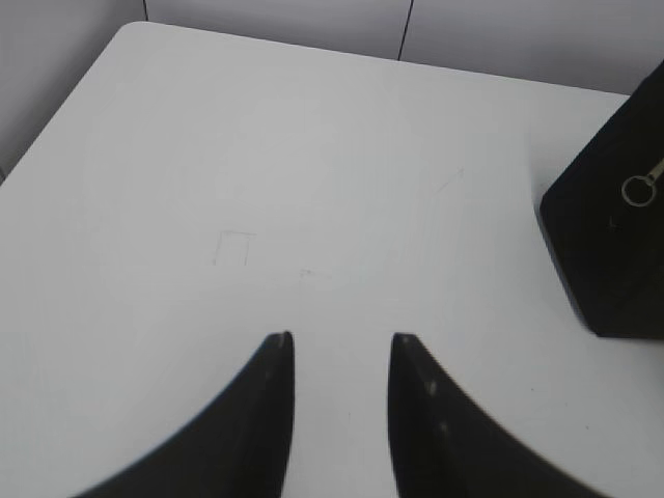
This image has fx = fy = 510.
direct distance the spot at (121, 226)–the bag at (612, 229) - 16.1 inches
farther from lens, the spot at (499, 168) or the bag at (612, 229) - the spot at (499, 168)
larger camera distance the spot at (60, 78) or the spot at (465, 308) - the spot at (60, 78)
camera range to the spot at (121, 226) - 17.8 inches
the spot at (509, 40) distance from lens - 28.5 inches
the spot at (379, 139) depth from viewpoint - 22.9 inches
